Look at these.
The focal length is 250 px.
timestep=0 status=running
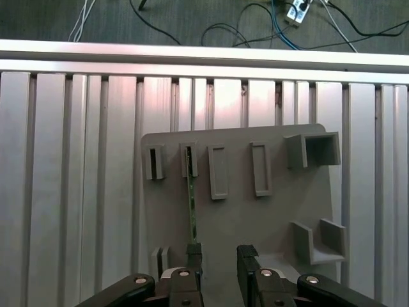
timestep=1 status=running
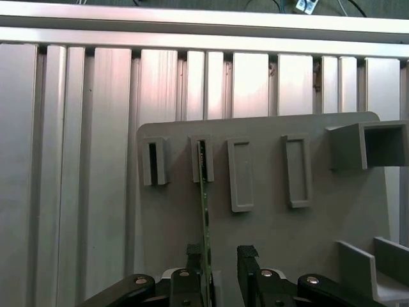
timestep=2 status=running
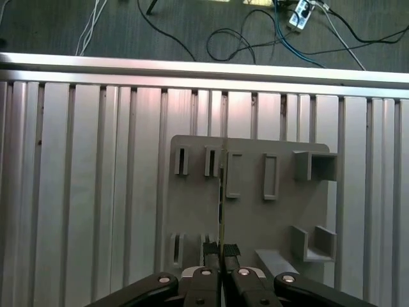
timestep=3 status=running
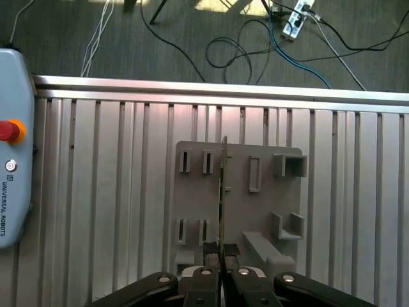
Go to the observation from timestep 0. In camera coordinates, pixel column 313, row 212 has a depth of 0.280 meters.
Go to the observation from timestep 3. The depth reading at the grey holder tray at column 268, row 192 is 0.412 meters.
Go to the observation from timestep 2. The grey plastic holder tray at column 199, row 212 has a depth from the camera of 0.321 meters.
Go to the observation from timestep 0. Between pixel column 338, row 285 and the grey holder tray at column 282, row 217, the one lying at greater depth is the grey holder tray at column 282, row 217.
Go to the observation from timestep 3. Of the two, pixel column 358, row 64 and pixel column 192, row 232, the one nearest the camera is pixel column 192, row 232.
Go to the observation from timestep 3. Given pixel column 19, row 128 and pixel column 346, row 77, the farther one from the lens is pixel column 346, row 77.
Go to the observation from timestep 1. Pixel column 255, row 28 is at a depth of 0.221 meters.
